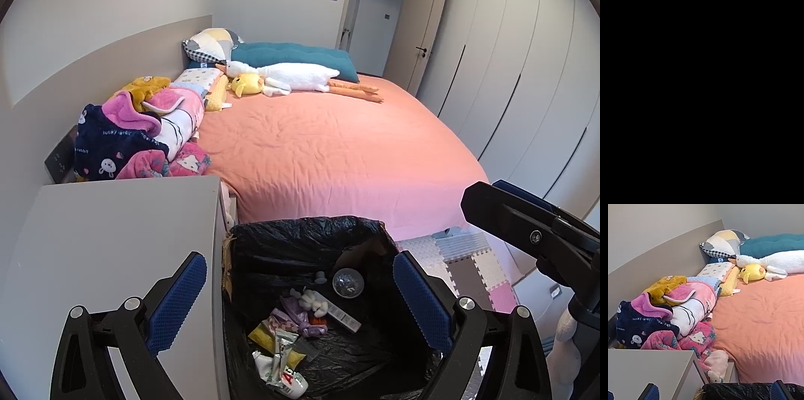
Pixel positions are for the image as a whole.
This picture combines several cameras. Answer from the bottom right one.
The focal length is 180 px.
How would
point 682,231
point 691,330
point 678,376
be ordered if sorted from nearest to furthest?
point 678,376
point 691,330
point 682,231

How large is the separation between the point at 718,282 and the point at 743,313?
382 millimetres

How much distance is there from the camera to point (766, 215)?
245.3 cm

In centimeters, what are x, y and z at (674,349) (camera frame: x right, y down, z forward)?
(-11.9, 17.5, 67.2)

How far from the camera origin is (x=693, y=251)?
1673 mm

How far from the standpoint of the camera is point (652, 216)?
1.132 metres

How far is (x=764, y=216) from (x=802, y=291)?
1845 millimetres

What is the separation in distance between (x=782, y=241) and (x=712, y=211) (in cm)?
112.1

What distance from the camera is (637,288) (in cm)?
97.3

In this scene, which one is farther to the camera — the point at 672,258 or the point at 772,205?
the point at 772,205

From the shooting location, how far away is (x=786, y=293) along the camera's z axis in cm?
114.2

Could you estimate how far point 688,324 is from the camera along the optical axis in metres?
0.853

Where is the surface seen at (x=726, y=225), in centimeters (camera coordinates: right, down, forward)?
(30.2, -121.5, 271.0)

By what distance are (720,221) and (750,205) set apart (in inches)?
20.61

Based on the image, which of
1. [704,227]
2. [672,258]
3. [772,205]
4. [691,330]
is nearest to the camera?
[691,330]

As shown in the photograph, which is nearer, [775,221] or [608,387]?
[608,387]

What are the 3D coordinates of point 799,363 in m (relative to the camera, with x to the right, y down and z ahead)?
(0.421, 0.264, 0.714)

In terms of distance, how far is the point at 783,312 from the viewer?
97.9cm

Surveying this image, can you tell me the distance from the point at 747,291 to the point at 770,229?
175.4 centimetres

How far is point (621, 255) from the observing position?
877 millimetres

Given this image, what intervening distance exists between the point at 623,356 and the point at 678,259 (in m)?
1.013

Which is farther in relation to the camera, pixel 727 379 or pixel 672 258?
pixel 672 258

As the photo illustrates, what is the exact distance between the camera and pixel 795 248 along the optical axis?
1.542 meters
